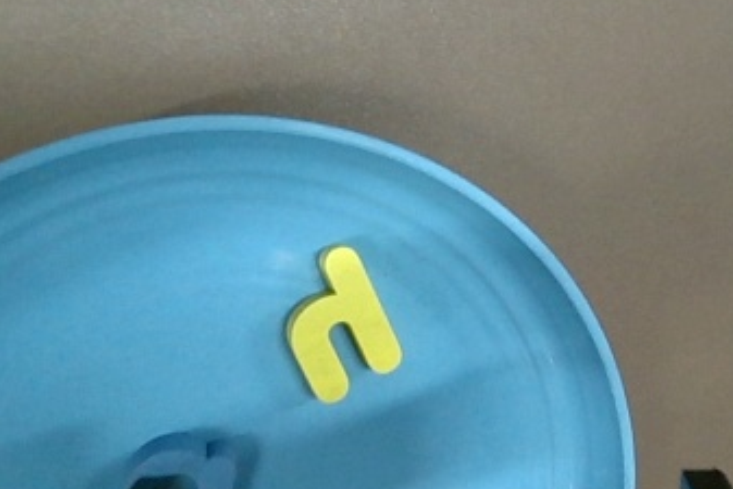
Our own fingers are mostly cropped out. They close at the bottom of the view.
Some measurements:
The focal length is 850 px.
> how far to the round shallow blue plate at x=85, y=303 from the fingertips
Give it in millimetres. Roughly is fine. Return JSON.
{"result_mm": 88}
